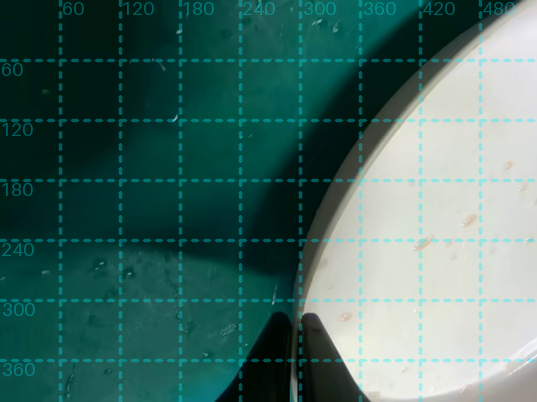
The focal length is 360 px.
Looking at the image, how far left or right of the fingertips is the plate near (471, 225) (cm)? Right 6.1 centimetres.
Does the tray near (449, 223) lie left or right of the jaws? Right.
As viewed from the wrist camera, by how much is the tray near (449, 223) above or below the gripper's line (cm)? Up 1.4 centimetres.
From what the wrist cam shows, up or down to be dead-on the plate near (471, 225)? Up.
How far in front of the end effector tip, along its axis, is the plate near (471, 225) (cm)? 3.6 centimetres.
